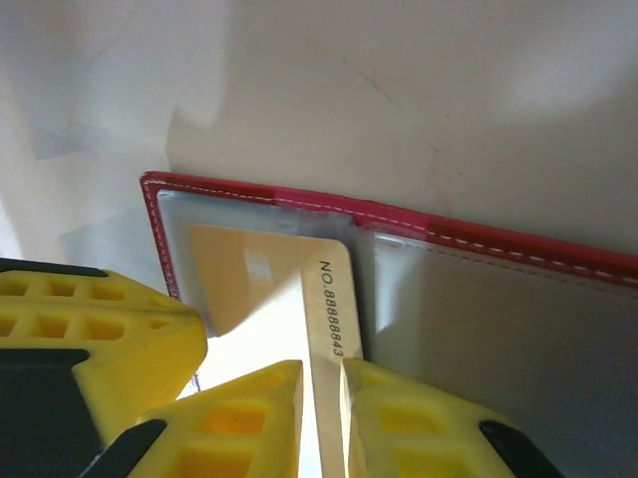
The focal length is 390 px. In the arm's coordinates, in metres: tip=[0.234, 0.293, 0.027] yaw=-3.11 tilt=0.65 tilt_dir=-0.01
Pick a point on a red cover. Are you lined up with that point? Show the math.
Red cover: pixel (605, 266)
Spot straight below the gripper: (338, 363)
Gap right in the image ≈ 0.044 m
Gap up in the image ≈ 0.042 m
Image right, in the arm's axes = (cos(yaw), sin(yaw)) = (cos(-3.11), sin(-3.11)) = (-1.000, -0.032)
Image up, in the arm's axes = (-sin(yaw), cos(yaw)) = (0.032, -1.000)
Move = gap right × image right + gap up × image up = 0.044 × (-1.000, -0.032) + 0.042 × (0.032, -1.000) = (-0.043, -0.043) m
Target = tip + move = (0.234, 0.293) + (-0.043, -0.043) = (0.191, 0.250) m
Length of the move = √((-0.043)² + (-0.043)²) = 0.061 m
Lined up (within 0.02 m)? 0.061 ≥ 0.02, so no
